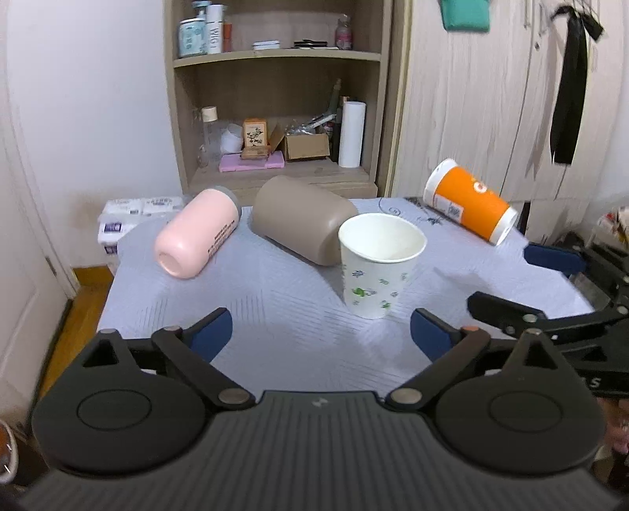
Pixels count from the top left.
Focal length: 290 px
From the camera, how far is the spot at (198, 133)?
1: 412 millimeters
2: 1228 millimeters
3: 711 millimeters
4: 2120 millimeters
3
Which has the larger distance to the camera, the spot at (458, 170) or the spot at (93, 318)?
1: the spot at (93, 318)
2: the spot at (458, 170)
1
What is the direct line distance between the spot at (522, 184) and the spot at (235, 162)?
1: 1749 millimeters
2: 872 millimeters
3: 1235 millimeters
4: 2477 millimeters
2
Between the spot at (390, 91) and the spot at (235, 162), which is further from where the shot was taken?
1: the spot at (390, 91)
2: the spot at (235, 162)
2
